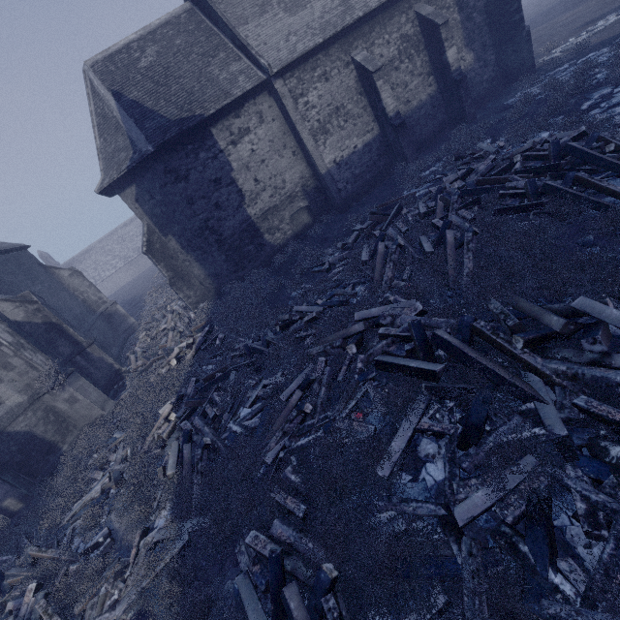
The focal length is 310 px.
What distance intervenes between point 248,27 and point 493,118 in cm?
1237

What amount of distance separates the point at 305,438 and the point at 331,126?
14.8 m

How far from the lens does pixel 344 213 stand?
16.6 metres

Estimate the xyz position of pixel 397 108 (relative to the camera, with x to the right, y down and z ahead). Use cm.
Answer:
(431, -992, 1523)

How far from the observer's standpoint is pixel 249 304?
13.1 meters

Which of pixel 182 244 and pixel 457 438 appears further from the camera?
pixel 182 244

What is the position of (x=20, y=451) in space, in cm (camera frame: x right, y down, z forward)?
(-962, 472, 1031)

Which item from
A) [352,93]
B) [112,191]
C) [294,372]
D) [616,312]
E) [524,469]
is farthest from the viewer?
[112,191]

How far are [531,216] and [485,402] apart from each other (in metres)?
5.13

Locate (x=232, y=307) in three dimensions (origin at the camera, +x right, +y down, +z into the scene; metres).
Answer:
(-3.33, -0.10, 13.25)

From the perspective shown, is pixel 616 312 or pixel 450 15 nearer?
pixel 616 312

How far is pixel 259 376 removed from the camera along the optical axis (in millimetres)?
8523

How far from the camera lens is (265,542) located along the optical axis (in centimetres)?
441

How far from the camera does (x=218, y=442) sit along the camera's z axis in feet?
23.2

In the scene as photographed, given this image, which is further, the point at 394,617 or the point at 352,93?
the point at 352,93

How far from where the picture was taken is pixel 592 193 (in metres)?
6.42

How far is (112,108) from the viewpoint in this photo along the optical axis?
1363 centimetres

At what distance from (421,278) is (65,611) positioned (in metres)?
9.65

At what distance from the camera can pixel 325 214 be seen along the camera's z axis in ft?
56.4

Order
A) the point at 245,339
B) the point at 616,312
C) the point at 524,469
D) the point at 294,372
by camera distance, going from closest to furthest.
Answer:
the point at 524,469 < the point at 616,312 < the point at 294,372 < the point at 245,339

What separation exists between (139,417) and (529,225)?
12164 mm

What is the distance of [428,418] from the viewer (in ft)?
16.0

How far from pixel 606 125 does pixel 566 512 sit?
10685 millimetres
